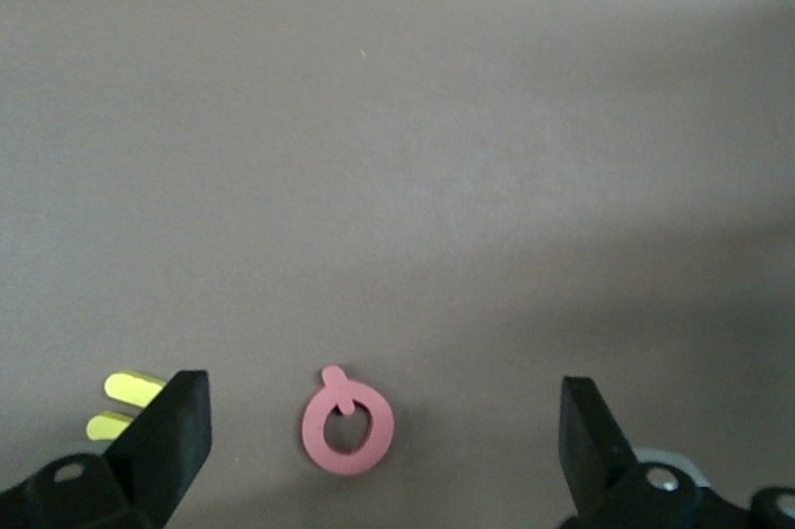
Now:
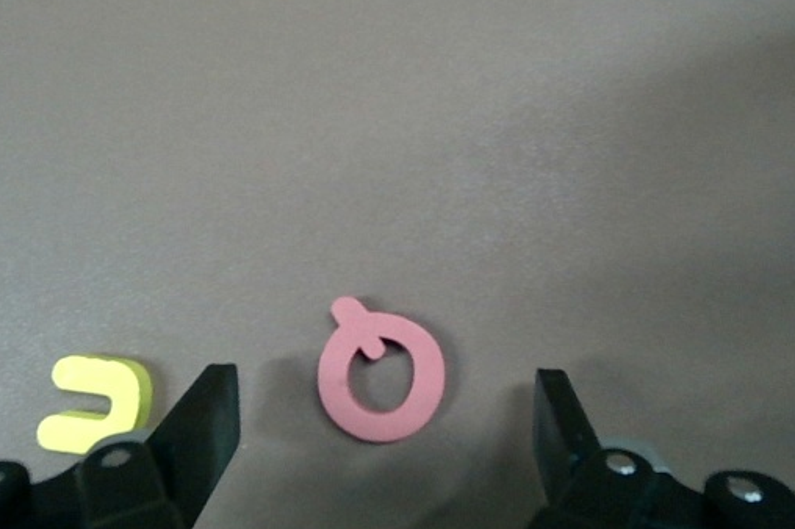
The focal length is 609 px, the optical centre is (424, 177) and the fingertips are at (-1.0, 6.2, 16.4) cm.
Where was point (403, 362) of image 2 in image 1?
[364, 420]
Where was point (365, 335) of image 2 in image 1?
[342, 396]
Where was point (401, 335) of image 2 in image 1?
[367, 401]
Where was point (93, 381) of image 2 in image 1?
[136, 394]
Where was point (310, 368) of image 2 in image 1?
[296, 414]
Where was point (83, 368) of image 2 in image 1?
[129, 384]
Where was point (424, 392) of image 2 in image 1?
[377, 443]
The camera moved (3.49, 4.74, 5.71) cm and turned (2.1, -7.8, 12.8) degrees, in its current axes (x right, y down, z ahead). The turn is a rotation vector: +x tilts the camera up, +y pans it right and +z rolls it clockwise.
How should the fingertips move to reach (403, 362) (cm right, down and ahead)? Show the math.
Match in image 1: (364, 420)
Lens distortion: small
Corrected for the turn = (364, 420) rotated by (-2.1, 7.8, -12.8) degrees = (505, 445)
Shift in x = 505 - 403 = 102 px
Pixels from centre = 505 - 424 = 81 px
Depth = (focal length * move right - pixels from centre * move ahead) / shift = (609 * 3.49 - 81 * 5.71) / 102 = (2125.41 - 462.51) / 102 = 1662.9 / 102 = 16.3 cm
Right of the camera = (x - centre x) * depth / focal length = (403 - 424) * 16.3 / 609 = -0.6 cm
Down from the camera = (y - centre y) * depth / focal length = (362 - 177) * 16.3 / 609 = 5.0 cm
From the fingertips = (right, down, depth) - fingertips = (-0.6, 5.0, 16.3) - (-1.0, 6.2, 16.4) = (0.4, -1.2, -0.1) cm
Between the fingers? maybe
